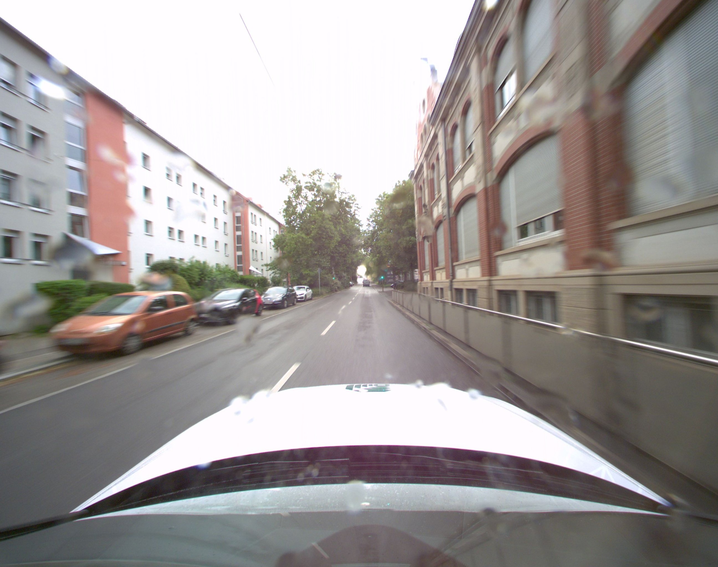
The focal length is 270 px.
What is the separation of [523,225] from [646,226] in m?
4.29

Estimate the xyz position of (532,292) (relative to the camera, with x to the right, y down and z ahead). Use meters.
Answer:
(4.65, 0.28, 7.43)

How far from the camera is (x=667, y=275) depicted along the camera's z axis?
392 cm

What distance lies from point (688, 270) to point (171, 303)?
442 inches

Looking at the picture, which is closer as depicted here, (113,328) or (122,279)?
(113,328)

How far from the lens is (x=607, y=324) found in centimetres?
493

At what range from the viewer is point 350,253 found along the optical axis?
212 ft

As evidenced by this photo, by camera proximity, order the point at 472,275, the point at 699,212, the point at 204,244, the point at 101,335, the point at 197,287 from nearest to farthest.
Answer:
1. the point at 699,212
2. the point at 101,335
3. the point at 472,275
4. the point at 197,287
5. the point at 204,244

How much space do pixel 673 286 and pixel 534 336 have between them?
2338 millimetres

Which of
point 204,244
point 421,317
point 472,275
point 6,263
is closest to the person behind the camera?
point 421,317

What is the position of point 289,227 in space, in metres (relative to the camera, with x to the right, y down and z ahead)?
(-9.36, -6.71, 33.82)

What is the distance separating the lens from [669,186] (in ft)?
13.6

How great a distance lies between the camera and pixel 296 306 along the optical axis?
18602 mm

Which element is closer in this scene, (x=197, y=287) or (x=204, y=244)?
(x=197, y=287)

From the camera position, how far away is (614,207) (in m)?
4.86

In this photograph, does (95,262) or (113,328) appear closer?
(113,328)

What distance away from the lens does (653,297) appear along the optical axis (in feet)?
14.1

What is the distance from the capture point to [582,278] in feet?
17.4

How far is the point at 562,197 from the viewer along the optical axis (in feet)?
19.7

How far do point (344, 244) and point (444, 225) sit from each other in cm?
3654

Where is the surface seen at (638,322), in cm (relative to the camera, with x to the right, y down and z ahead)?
(467, 69, 457)

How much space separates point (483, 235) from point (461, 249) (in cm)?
342

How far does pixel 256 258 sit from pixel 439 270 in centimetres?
3202
